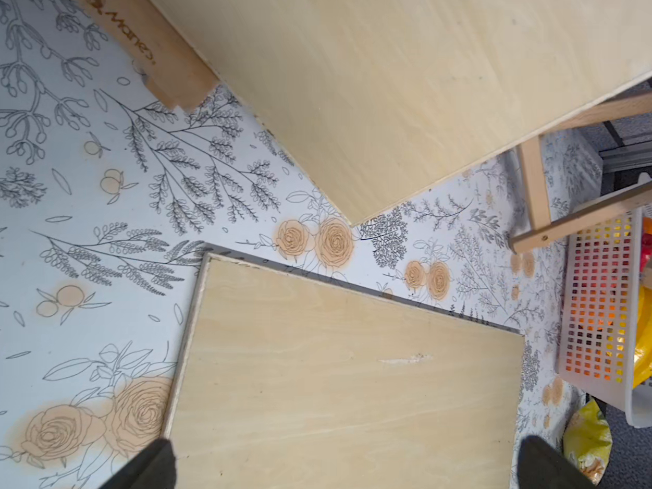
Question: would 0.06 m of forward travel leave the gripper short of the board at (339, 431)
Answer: yep

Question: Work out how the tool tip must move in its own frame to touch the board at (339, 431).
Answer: 0.003 m to the left / 0.169 m down / 0.136 m forward

